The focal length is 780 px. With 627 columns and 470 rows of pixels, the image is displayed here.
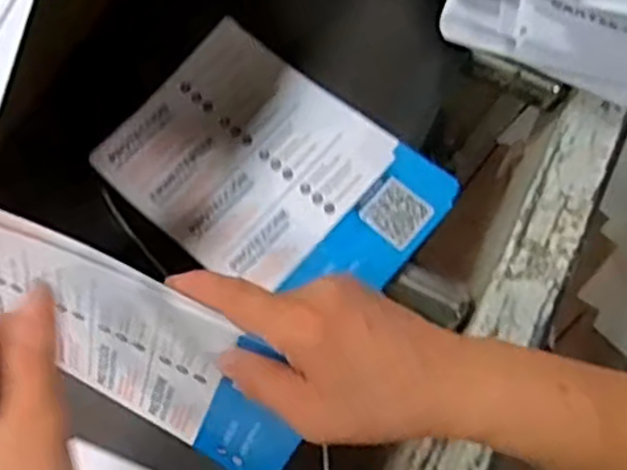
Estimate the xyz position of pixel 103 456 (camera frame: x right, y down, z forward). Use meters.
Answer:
(-0.129, 0.136, 0.470)

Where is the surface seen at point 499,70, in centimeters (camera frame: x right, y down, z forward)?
(13.9, -12.4, 60.8)

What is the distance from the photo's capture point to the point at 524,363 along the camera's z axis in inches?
13.72

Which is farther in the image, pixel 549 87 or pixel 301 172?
pixel 549 87

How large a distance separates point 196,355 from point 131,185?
0.175 meters

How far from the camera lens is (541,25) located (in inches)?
21.25

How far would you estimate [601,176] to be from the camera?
591 mm

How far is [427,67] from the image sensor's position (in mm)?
607

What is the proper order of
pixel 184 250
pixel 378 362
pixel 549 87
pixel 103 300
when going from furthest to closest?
pixel 549 87 > pixel 184 250 > pixel 103 300 > pixel 378 362

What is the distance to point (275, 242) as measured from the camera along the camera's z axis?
53.0 centimetres

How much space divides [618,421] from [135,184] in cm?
33.3

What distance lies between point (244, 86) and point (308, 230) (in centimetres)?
11.6

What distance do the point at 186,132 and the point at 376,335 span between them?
0.268 meters

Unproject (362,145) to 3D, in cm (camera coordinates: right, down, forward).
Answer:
(3.4, -6.3, 56.0)

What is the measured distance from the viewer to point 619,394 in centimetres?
35.0

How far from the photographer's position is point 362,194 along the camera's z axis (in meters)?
0.551

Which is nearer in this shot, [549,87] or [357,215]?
[357,215]

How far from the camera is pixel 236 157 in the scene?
54.7 cm

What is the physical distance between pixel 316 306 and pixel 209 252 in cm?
19.4

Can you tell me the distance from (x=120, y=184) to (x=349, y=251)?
164mm

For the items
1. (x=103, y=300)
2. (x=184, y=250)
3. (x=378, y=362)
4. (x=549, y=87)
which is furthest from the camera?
(x=549, y=87)

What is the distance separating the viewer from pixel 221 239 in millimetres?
527
